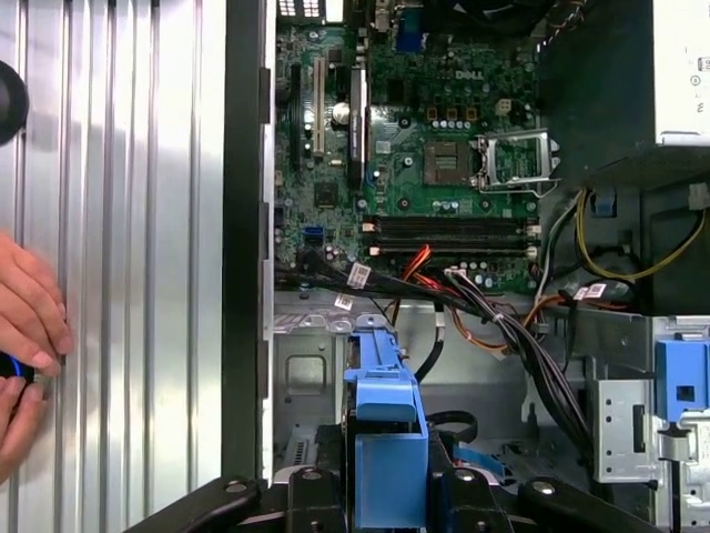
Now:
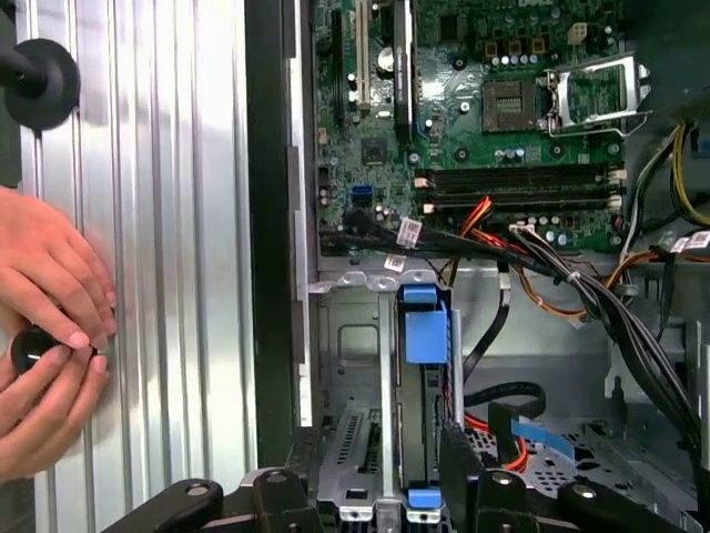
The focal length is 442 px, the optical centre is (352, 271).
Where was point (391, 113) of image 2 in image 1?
[342, 162]
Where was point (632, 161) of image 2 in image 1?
[546, 216]
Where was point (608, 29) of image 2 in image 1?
[527, 106]
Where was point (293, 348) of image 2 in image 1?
[258, 384]
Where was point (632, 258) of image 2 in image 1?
[545, 300]
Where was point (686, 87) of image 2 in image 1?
[586, 163]
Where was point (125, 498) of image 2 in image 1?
out of view
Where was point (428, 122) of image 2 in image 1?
[376, 173]
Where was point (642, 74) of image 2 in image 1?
[554, 148]
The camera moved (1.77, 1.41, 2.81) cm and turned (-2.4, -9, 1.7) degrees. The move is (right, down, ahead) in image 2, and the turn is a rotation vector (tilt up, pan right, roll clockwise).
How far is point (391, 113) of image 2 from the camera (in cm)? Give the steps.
Same point in image 1: (342, 162)
Lens distortion: small
With the camera's turn undone = (342, 162) rotated by (2.4, 9, -1.7) degrees = (408, 140)
Disparity in y = 140 - 113 = 27 px
Pixels from centre = 140 - 271 = -131 px
Depth = (focal length · move down - pixels from centre · move ahead) / disparity = (442 · 1.41 - (-131) · 2.81) / 27 = (623.22 - (-368.11)) / 27 = 991.33 / 27 = 36.7 cm
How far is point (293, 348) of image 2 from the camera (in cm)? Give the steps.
Same point in image 1: (258, 384)
Lens distortion: small
With the camera's turn undone = (258, 384) rotated by (2.4, 9, -1.7) degrees = (332, 364)
Disparity in x = 332 - 293 = 39 px
Pixels from centre = 332 - 352 = -20 px
Depth = (focal length · move right - pixels from centre · move ahead) / disparity = (442 · 1.77 - (-20) · 2.81) / 39 = (782.34 - (-56.2)) / 39 = 838.54 / 39 = 21.5 cm
